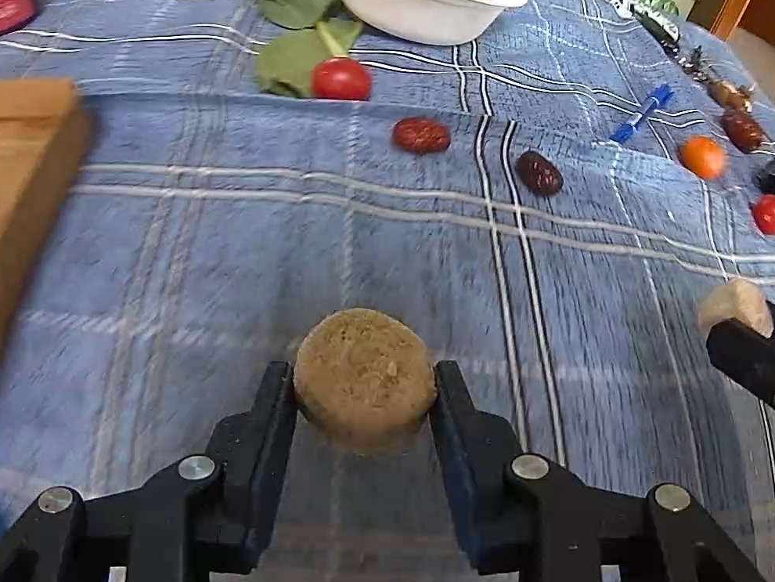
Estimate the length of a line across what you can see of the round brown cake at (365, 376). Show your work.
Physical span: about 3.1 cm
Edge pixels: (322, 430), (406, 326)
Span in pixels = sqrt((406 - 322)^2 + (430 - 326)^2) = 134 px
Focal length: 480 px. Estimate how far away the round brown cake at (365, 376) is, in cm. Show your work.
Distance from the camera = focal length * physical span / span in pixels = 480 * 3.1 / 134 = 11.1 cm
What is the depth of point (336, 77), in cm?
24.3
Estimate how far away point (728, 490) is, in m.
0.150
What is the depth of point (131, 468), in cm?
13.9
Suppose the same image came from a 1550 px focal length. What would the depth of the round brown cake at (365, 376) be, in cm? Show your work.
Distance from the camera = focal length * physical span / span in pixels = 1550 * 3.1 / 134 = 35.9 cm
